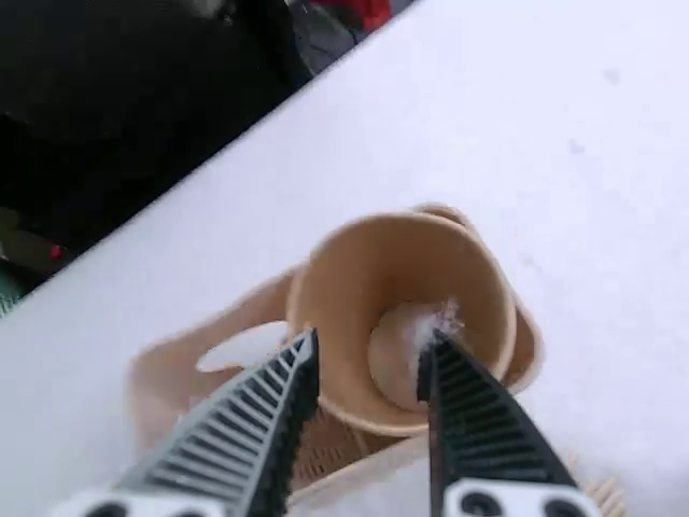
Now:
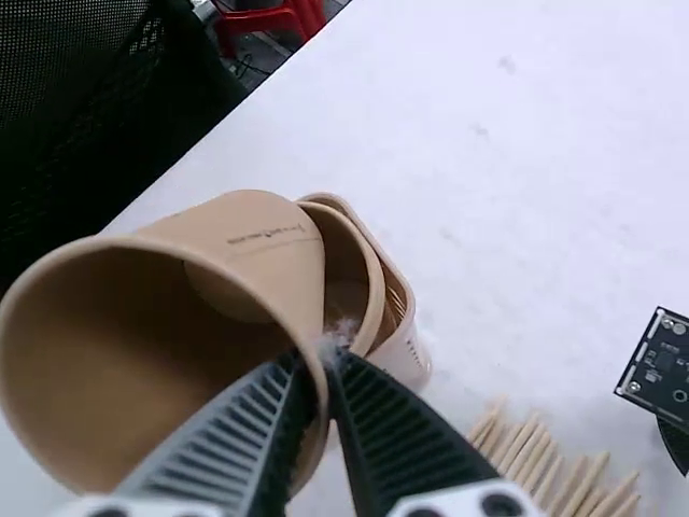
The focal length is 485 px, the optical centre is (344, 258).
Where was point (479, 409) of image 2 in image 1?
hidden
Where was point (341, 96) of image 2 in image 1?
[425, 90]
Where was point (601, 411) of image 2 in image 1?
[684, 485]
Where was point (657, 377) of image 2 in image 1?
out of view
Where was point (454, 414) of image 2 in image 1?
hidden
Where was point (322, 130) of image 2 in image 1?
[400, 125]
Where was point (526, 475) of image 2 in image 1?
out of view
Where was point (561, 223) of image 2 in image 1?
[663, 266]
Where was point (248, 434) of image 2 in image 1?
on the gripper
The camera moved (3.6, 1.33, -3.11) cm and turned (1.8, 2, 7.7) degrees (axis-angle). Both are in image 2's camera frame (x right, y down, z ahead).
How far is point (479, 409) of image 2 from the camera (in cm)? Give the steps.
Match in image 1: hidden, so can't triangulate
Depth ≈ 31.3 cm
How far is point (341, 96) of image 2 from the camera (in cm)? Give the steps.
Match in image 1: (425, 90)
Lens distortion: small
With the camera's turn undone = (425, 90) rotated by (-1.8, -2, -7.7) degrees = (385, 100)
Parallax in x = 385 - 341 = 44 px
Pixels from centre = 385 - 344 = 41 px
Depth = (focal length · move right - pixels from centre · move ahead) / parallax = (485 · 3.6 - 41 · (-3.11)) / 44 = (1746 - (-127.51)) / 44 = 1873.51 / 44 = 42.6 cm
